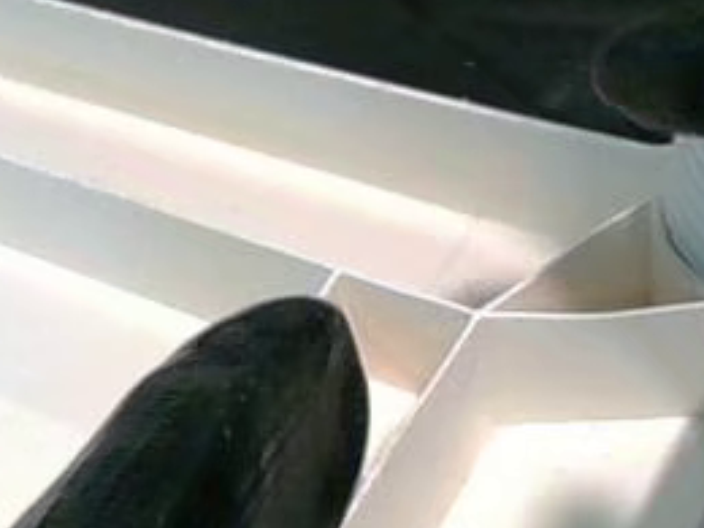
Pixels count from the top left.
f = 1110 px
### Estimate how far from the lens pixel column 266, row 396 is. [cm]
approx. 8.2 cm

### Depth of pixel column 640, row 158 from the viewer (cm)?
approx. 21.5 cm

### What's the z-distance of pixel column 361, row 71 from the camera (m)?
approx. 0.302 m

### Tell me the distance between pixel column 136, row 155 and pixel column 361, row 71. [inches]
approx. 2.5 in

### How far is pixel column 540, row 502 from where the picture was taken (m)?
approx. 0.204 m

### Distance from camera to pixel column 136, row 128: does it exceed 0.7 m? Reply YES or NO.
NO

